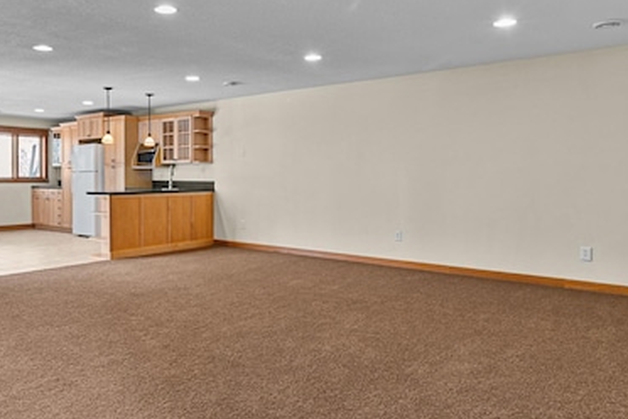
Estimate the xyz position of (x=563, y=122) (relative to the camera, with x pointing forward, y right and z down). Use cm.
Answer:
(614, 249, -90)

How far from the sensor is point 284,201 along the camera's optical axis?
27.6ft

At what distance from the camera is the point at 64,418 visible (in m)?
2.54

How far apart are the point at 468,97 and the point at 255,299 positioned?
3474mm

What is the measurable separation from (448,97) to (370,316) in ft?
10.7

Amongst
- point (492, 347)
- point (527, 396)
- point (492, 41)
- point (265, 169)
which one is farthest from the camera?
point (265, 169)

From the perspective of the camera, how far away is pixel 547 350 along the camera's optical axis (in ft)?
13.1

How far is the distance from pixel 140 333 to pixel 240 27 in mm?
2597

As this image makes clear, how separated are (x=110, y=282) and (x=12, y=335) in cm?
202

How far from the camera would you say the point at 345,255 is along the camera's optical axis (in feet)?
25.7

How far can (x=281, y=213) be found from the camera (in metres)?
8.46

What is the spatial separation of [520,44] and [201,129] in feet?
16.9

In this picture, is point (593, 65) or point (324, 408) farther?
point (593, 65)

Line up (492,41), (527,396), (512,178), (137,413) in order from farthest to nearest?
(512,178) → (492,41) → (527,396) → (137,413)

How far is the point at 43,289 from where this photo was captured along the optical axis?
5.32 m

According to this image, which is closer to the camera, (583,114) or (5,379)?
(5,379)

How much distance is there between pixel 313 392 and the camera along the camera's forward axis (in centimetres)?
303

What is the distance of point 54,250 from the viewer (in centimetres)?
807

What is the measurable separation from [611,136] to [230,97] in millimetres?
5127

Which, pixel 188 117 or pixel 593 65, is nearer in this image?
pixel 593 65

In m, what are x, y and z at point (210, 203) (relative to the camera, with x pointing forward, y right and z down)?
(9.16, -1.73, -0.10)

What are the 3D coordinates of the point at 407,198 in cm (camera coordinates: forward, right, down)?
(724, 113, -15)

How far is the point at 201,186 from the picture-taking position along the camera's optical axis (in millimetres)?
9398
